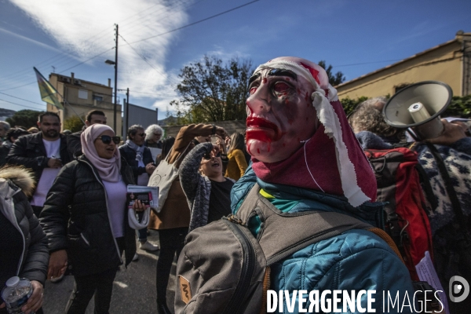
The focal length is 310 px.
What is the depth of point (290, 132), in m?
0.92
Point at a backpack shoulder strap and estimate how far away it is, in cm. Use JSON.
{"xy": [292, 226], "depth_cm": 81.3}
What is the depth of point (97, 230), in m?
1.75
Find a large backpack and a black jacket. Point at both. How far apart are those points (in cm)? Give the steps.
Large backpack: pixel (403, 202), depth: about 128.8 cm
Black jacket: pixel (85, 220), depth: about 174.7 cm
Offset across the image: about 156.3 cm
Depth offset = 174.7 - 128.8 = 45.9 cm
Distance = sqrt(offset across the image^2 + depth offset^2) = sqrt(156.3^2 + 45.9^2) = 162.9 cm
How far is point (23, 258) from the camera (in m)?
1.41
